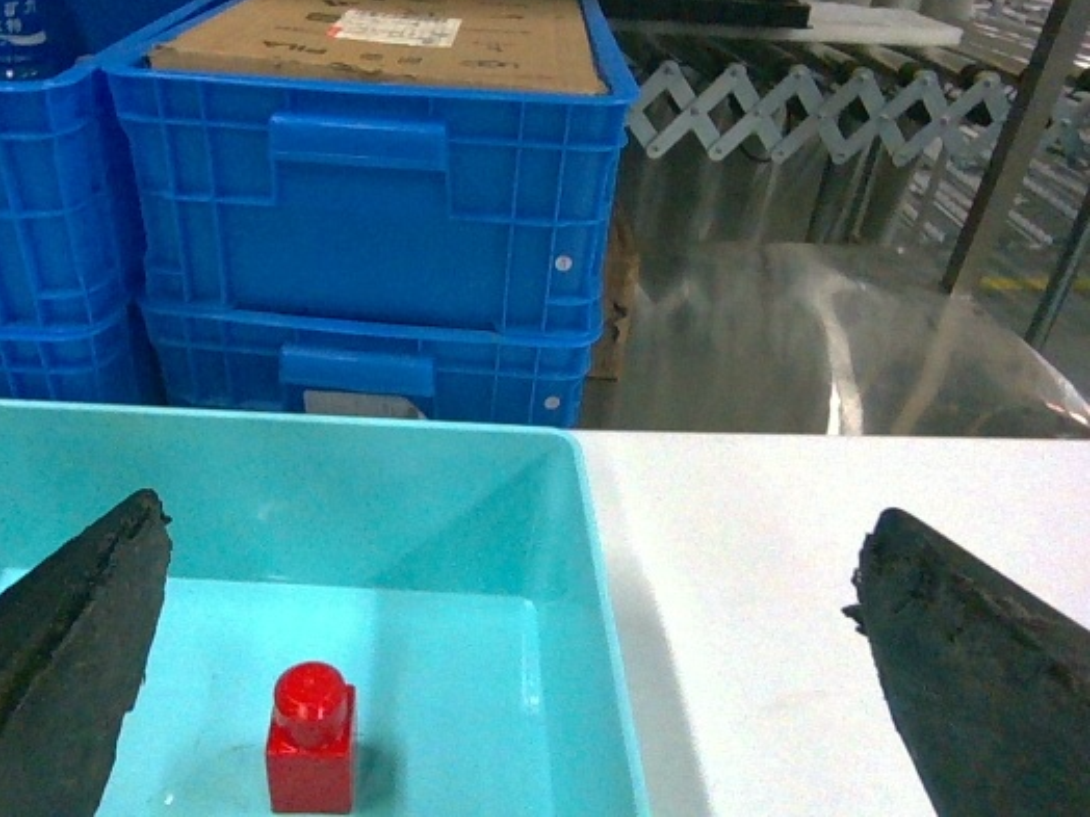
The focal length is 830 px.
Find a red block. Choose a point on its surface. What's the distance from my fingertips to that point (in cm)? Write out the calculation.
Where the fingertips would meet: pixel (511, 524), depth ≈ 10.1 cm
Red block: pixel (310, 745), depth ≈ 29.6 cm
Ahead = object depth - fingertip depth = 29.6 - 10.1 = 19.5 cm
Right of the fingertips ≈ -5.4 cm
Down from the fingertips ≈ 12.3 cm
Total distance = sqrt(ahead^2 + right^2 + down^2) = sqrt(19.5^2 + (-5.4)^2 + 12.3^2) = 23.7 cm
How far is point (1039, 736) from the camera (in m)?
0.074
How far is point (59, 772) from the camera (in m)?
0.077
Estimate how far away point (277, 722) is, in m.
0.300
